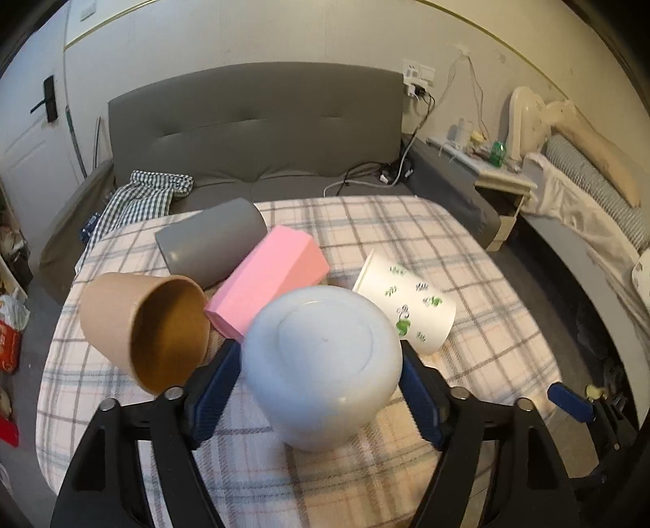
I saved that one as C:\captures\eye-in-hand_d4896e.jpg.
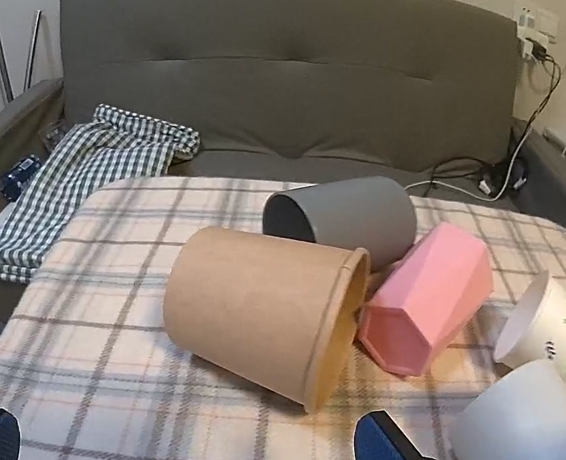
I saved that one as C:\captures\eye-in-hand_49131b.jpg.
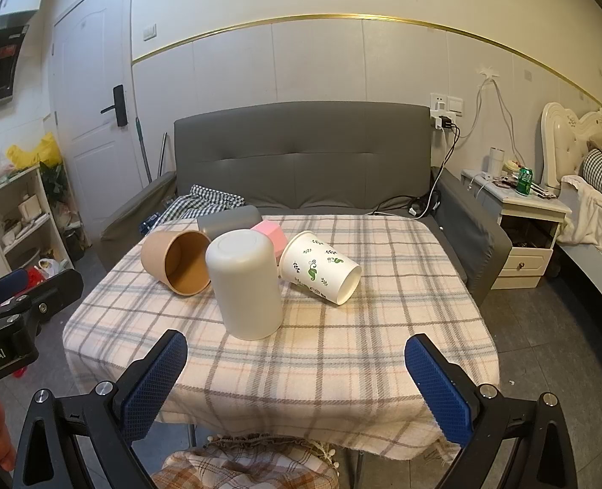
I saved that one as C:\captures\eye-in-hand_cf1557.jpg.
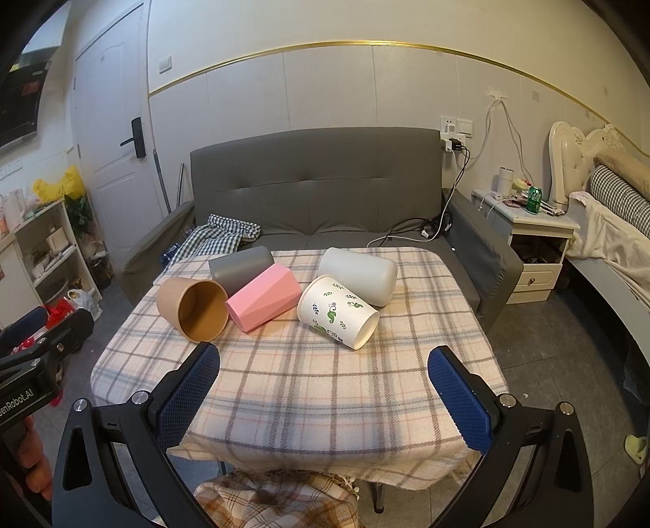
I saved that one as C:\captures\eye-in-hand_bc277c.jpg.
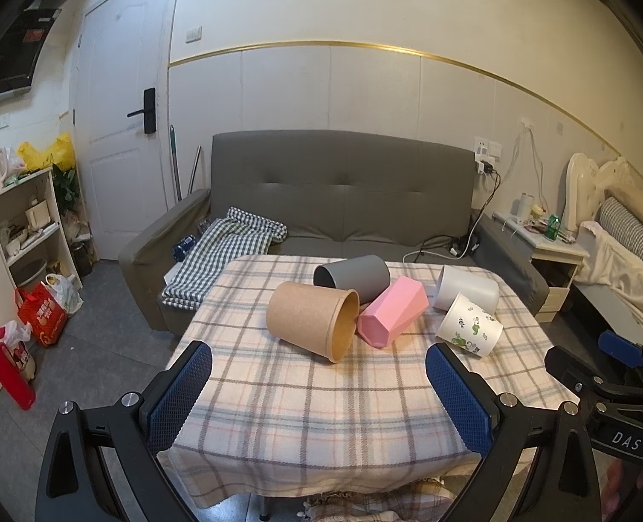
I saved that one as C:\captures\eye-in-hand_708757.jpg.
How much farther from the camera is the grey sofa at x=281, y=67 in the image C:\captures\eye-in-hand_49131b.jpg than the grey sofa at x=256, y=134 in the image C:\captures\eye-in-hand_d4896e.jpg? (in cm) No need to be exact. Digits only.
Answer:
15
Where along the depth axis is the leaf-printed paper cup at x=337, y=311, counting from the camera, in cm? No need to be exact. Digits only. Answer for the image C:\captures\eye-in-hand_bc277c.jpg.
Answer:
28
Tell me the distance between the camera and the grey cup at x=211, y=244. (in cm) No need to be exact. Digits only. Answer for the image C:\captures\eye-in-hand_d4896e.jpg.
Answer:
20
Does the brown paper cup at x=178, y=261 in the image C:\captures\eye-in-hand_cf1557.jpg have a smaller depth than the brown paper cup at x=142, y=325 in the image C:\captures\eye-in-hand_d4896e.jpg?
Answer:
no
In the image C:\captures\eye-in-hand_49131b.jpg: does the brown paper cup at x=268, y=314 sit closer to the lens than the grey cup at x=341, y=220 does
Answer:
yes
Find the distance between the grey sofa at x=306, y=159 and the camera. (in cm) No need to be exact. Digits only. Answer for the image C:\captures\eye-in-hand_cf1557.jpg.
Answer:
104
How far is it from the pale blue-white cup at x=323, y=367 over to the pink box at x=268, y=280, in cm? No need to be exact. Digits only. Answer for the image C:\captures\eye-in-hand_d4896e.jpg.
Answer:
11
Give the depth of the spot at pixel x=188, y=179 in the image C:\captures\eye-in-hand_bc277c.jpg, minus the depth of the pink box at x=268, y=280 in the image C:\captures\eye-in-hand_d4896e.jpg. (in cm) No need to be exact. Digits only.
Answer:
95
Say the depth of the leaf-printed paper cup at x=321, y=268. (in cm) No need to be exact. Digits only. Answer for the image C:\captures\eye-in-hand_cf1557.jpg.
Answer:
29
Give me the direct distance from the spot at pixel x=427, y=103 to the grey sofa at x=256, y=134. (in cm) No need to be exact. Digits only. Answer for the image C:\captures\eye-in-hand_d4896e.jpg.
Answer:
74
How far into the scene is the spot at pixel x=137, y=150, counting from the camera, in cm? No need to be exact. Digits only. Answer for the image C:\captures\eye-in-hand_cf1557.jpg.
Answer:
123
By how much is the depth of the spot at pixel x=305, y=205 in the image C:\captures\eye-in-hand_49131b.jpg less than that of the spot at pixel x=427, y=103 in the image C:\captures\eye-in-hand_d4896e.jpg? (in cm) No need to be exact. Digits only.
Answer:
56
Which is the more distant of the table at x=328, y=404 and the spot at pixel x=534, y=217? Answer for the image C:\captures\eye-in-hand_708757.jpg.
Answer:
spot at pixel x=534, y=217
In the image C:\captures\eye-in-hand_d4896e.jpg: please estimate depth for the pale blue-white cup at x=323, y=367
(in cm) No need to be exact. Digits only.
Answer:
9
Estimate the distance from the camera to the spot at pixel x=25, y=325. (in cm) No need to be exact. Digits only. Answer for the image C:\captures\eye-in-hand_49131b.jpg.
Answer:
23
